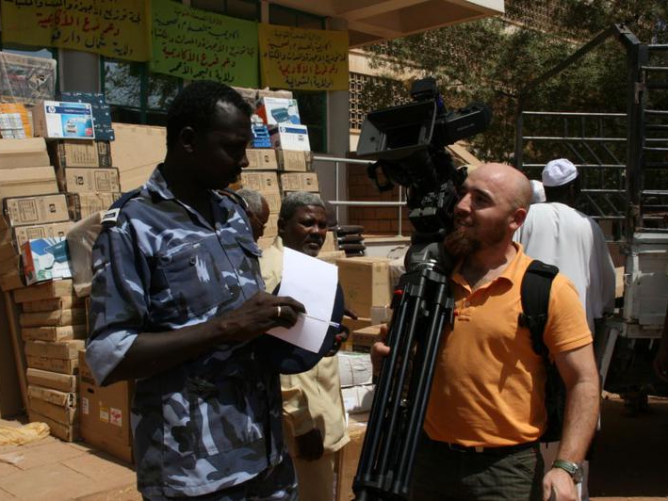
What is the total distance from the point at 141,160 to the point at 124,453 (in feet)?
9.11

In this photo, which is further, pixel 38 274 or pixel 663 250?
pixel 38 274

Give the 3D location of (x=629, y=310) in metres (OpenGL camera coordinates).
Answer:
(1.70, -0.34, -4.21)

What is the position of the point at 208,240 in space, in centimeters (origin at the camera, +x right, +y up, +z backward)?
(-31, 2, -182)

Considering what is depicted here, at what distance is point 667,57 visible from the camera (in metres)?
10.6

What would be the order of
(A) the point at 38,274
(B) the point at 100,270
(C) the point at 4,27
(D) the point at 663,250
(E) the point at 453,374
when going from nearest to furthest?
(B) the point at 100,270, (E) the point at 453,374, (D) the point at 663,250, (A) the point at 38,274, (C) the point at 4,27

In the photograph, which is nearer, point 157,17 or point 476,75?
point 157,17

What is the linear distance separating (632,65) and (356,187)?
8961 mm

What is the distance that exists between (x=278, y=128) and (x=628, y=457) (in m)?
4.20

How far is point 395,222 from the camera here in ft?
41.6

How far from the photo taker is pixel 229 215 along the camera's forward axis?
6.51 feet

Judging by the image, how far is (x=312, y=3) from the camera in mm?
12198

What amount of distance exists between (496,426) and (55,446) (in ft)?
13.0

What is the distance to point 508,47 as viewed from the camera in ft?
47.8

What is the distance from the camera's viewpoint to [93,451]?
16.2 feet

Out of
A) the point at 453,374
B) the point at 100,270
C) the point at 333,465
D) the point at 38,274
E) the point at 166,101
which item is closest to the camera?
the point at 100,270

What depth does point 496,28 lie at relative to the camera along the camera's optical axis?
15052 millimetres

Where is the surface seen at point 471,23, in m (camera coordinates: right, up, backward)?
(2.85, 4.71, -15.14)

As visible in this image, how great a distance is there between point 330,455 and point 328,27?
1095cm

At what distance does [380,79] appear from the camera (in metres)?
14.9

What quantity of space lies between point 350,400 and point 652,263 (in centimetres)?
192

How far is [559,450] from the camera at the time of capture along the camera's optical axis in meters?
1.91

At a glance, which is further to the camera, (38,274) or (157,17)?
(157,17)
